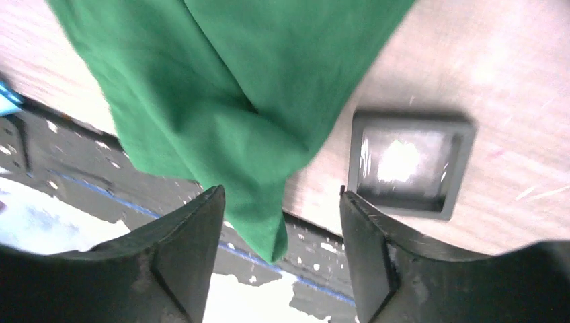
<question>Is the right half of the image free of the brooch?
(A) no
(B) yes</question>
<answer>A</answer>
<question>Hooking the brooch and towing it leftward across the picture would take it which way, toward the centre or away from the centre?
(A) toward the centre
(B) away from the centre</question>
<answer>A</answer>
